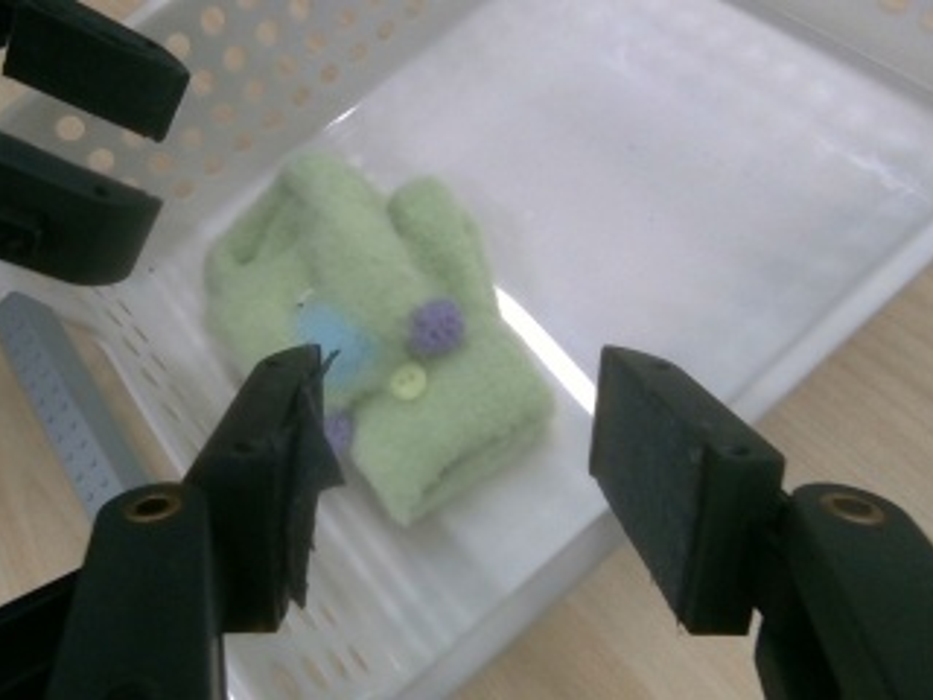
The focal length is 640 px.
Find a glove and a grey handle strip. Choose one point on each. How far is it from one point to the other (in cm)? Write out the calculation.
Glove: at (397, 319), depth ~ 17.2 cm
Grey handle strip: at (59, 395), depth ~ 15.2 cm
Offset in the image plane ~ 8.4 cm
Depth offset = 17.2 - 15.2 = 2.0 cm
Total distance = sqrt(offset in the image plane**2 + depth offset**2) = sqrt(8.4**2 + 2.0**2) = 8.6 cm
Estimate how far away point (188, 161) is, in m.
0.248
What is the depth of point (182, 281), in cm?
26.1
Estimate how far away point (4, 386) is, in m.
0.263
